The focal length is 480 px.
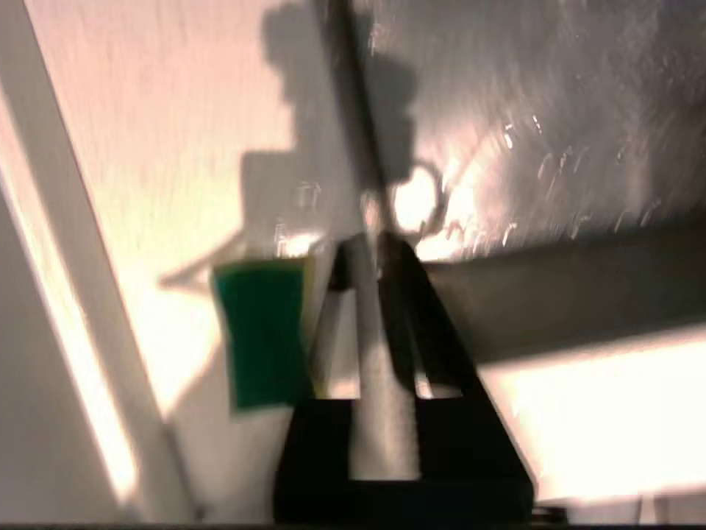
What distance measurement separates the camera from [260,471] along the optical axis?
315 mm

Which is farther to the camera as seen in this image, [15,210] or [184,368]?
[184,368]

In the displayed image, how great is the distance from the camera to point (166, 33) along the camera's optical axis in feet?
0.89

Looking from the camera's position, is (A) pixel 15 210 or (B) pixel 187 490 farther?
(B) pixel 187 490

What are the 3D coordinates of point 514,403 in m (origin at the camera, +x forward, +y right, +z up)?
(0.300, 0.100, -0.086)

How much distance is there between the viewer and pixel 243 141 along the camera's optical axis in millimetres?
282

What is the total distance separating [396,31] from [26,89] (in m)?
0.21

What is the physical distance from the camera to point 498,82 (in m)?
0.28

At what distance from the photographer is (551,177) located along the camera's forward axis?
291mm

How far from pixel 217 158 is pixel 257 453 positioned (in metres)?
0.19

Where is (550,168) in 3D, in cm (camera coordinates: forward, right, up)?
(29.0, 11.7, 5.7)

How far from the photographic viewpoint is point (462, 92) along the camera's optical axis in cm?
28.3

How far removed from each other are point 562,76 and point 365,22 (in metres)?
0.12

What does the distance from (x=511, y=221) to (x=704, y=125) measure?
119 mm

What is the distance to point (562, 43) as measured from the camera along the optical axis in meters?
0.28

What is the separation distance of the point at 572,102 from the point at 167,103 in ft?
0.78

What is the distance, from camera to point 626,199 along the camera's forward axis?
29.2 cm

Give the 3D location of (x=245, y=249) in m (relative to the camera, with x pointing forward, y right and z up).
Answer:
(0.296, -0.066, 0.009)

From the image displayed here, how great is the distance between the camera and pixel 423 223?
0.972 ft

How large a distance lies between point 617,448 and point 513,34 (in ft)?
0.84
